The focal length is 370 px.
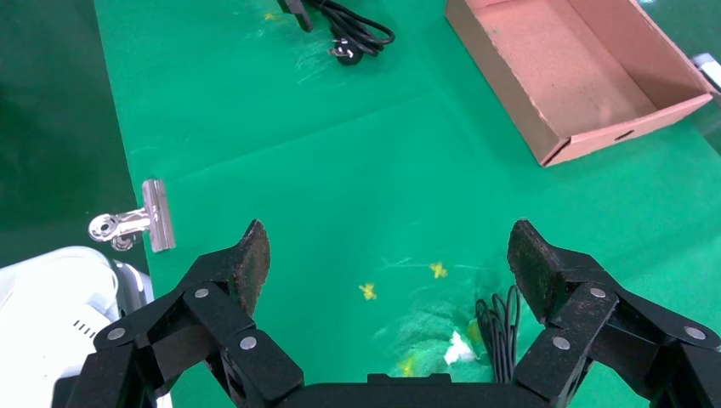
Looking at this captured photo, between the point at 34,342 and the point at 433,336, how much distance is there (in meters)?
0.303

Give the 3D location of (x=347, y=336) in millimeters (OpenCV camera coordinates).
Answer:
(-13, 105, 304)

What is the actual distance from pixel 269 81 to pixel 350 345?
0.287 m

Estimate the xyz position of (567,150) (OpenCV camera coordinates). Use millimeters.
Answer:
(203, -57, 365)

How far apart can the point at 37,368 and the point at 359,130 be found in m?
0.327

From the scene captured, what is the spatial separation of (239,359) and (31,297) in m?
0.311

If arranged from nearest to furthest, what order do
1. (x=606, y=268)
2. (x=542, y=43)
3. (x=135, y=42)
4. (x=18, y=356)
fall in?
(x=18, y=356) → (x=606, y=268) → (x=135, y=42) → (x=542, y=43)

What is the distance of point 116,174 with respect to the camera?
0.385 metres

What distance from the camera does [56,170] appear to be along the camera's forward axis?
398 mm

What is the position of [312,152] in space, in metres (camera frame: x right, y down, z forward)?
(-0.051, -0.056, 0.373)

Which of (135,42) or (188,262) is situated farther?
(135,42)

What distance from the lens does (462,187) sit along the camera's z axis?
376mm

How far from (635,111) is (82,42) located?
668 mm

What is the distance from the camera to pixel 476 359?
1.010ft

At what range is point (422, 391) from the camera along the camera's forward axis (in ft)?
0.217

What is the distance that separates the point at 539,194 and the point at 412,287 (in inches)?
6.74

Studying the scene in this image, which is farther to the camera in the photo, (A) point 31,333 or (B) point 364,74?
(B) point 364,74

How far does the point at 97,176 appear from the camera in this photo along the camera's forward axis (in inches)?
15.55

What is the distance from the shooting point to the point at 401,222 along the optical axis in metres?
0.353

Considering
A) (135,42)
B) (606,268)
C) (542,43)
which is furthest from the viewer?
(542,43)

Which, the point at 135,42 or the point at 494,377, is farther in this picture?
the point at 135,42

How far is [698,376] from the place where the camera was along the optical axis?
0.243 feet

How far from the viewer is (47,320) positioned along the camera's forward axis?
10.84 inches
